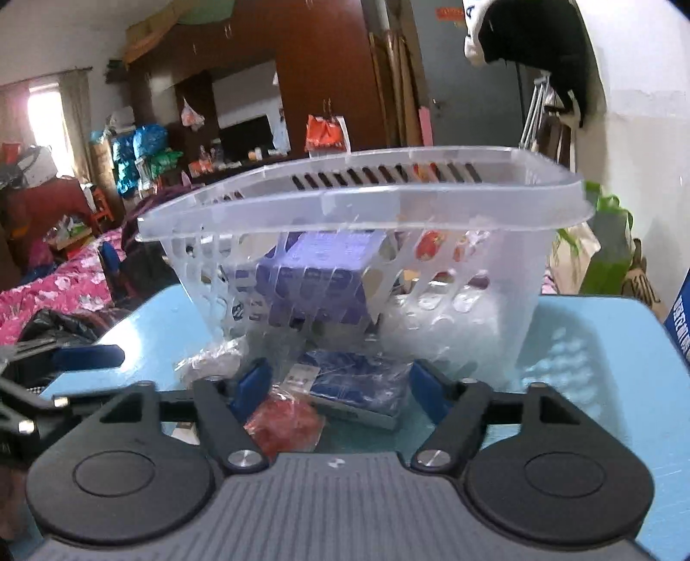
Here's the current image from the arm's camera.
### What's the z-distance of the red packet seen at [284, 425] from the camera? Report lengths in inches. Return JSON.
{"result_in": 5.7}

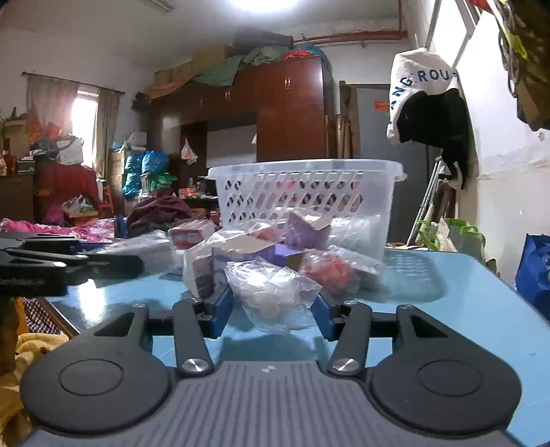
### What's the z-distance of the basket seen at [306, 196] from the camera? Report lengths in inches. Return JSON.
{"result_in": 12.3}

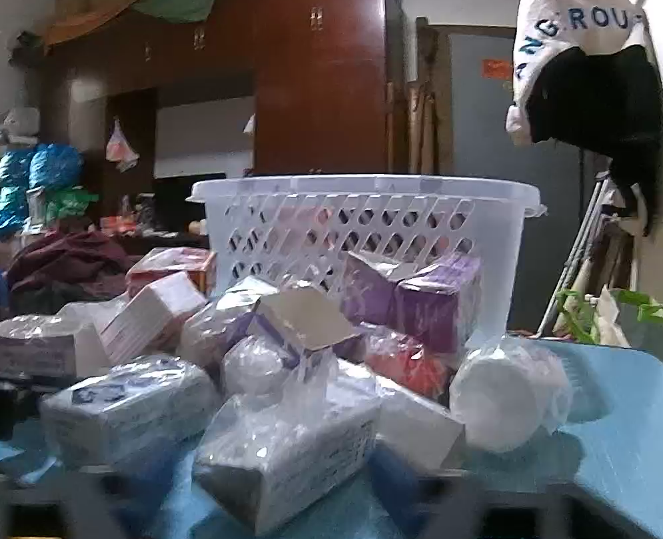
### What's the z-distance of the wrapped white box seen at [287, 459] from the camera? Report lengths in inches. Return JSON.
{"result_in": 4.7}

